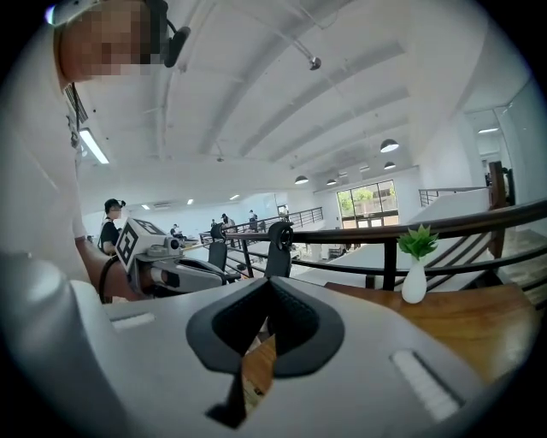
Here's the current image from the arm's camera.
1. Depth estimate for the point at (373, 115), please. Spell it out.
Two hundred seventy-six centimetres
2. How far away from the viewer does the point at (372, 149) sit? Spell it out.
Four hundred sixty-seven centimetres
3. For this photo, is the point at (182, 180) or the point at (300, 233) closer to the camera?
The point at (300, 233)
4. I want to know how far the point at (190, 133) is from the camera. Spell it out.
Two hundred eighty-two centimetres
